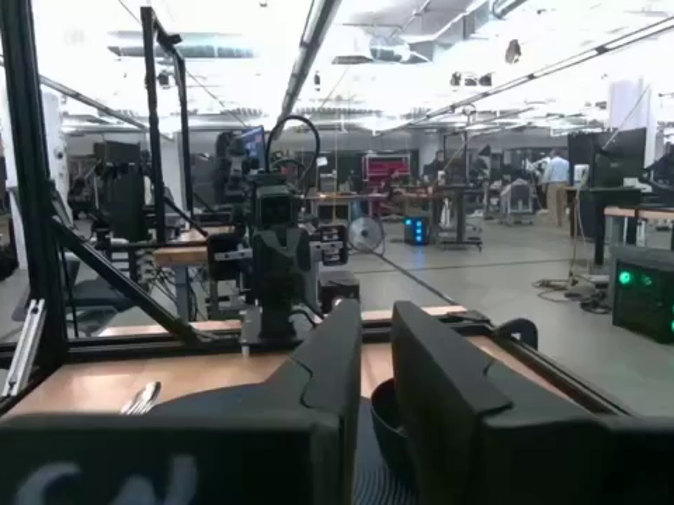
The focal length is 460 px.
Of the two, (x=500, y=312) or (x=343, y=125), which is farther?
(x=343, y=125)

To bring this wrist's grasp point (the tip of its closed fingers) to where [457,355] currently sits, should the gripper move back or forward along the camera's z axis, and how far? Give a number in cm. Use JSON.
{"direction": "back", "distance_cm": 3.3}

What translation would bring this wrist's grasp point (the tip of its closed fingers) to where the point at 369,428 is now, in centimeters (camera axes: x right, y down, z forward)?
(2.9, 18.3, 40.8)

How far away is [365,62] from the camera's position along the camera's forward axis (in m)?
5.160

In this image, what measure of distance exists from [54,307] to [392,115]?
5.066 meters

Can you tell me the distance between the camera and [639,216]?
3118 millimetres

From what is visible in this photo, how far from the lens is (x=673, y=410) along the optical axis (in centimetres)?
209.6

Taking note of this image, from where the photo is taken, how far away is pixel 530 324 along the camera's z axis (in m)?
0.766

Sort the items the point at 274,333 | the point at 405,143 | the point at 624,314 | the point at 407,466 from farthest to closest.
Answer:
the point at 405,143, the point at 624,314, the point at 274,333, the point at 407,466

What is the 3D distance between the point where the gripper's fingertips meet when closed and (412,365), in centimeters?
2.3

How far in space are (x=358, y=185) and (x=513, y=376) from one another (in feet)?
17.777

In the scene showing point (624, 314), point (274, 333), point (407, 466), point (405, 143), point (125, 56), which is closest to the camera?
point (407, 466)

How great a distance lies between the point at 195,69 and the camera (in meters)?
4.897

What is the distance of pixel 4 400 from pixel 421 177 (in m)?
5.244

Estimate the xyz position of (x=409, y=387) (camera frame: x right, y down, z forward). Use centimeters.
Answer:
(1.4, 2.7, 8.9)

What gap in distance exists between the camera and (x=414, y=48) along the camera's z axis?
5.185 meters

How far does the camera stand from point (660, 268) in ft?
9.340

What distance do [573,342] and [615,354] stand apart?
244 millimetres

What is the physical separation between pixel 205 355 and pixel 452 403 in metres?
0.752

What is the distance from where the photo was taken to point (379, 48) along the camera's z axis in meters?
5.135

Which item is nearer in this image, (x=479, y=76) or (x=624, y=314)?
(x=624, y=314)

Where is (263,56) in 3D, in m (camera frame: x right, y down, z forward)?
(-0.812, -2.160, 4.956)

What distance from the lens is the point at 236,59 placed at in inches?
193.67

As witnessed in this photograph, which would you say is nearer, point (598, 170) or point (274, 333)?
point (274, 333)

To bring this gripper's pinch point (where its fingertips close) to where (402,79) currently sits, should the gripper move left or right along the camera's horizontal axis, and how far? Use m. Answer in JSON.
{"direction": "right", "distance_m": 0.749}

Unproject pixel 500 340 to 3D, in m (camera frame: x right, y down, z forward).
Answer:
(0.281, 0.151, 0.783)

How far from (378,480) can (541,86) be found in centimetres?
542.6
